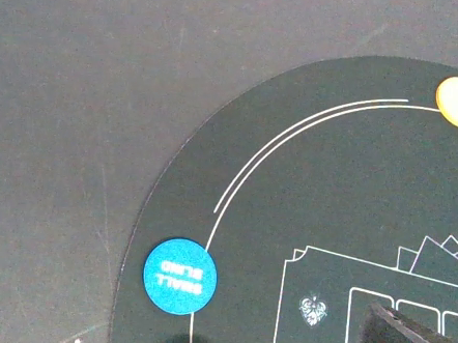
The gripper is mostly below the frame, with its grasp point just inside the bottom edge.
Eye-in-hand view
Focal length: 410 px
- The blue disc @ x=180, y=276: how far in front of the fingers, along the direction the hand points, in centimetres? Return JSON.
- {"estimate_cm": 14.2}
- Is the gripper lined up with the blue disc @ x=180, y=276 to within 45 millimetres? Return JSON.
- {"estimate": false}
